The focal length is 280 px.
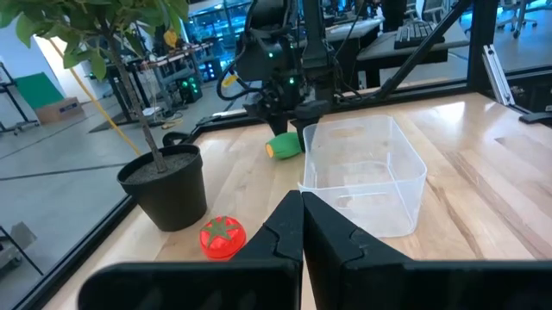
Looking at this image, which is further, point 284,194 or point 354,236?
point 284,194

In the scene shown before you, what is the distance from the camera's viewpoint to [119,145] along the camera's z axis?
3632 millimetres

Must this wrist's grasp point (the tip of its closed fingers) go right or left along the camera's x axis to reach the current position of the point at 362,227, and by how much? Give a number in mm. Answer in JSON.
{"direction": "right", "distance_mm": 84}

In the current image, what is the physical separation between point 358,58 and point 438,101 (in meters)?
0.44

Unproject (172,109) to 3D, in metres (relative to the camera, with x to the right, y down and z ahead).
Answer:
(-1.717, -0.784, 4.537)

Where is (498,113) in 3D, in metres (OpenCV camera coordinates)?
(0.439, -0.089, 0.552)

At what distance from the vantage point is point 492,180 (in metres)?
0.38

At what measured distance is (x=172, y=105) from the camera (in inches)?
183.90

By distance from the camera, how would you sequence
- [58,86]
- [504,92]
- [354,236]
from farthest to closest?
[58,86]
[504,92]
[354,236]

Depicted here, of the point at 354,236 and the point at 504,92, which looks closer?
the point at 354,236

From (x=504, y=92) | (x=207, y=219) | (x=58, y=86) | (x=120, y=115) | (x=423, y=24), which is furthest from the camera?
(x=58, y=86)

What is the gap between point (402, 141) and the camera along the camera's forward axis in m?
0.38

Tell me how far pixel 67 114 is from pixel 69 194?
3681 mm

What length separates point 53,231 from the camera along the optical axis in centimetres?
209.6

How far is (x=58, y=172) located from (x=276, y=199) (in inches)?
149.86

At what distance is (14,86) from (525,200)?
692.3cm

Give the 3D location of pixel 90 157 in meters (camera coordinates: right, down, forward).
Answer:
(-2.364, -0.009, 3.476)

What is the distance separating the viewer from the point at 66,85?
5344mm

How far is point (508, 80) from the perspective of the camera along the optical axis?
661mm

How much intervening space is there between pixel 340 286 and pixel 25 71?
266.22 inches

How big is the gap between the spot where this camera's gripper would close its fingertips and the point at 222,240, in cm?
23.7

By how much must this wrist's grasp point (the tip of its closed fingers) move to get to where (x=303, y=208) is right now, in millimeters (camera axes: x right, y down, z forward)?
(-2, -3, -20)

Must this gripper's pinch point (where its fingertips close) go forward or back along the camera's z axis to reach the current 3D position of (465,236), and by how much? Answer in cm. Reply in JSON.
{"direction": "forward", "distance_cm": 19.4}

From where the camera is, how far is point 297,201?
0.10 m

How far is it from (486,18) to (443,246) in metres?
0.58

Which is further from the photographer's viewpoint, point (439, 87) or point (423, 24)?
point (423, 24)

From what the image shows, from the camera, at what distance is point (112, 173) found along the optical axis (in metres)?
2.89
